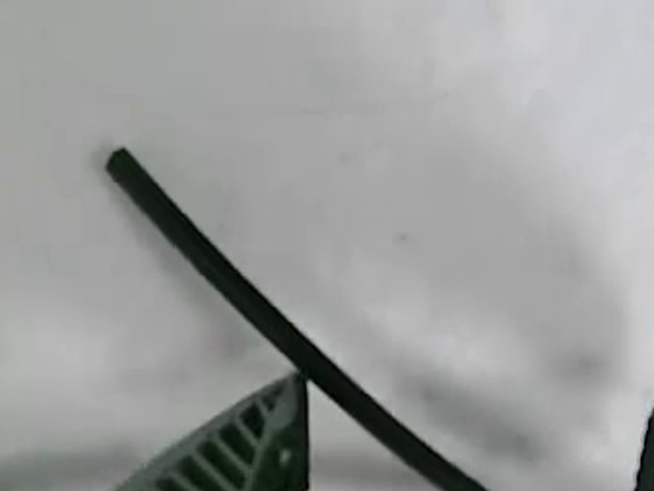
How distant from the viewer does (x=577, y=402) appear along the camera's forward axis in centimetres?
12.9

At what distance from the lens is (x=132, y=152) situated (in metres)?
0.12

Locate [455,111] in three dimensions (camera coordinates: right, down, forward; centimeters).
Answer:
(1.7, -1.8, 11.6)

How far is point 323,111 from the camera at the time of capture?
0.12 meters

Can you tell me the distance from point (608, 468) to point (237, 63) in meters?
0.08

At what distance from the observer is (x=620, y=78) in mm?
113

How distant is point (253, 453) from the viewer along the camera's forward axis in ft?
0.35

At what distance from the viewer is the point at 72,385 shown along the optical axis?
0.14m

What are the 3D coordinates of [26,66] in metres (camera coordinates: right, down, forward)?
(-0.040, -0.024, 0.119)

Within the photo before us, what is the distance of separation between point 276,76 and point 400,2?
19 mm

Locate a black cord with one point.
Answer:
(325, 363)

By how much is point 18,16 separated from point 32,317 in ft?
0.14

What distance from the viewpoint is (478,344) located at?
0.416ft

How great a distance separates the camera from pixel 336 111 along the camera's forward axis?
11.7 centimetres
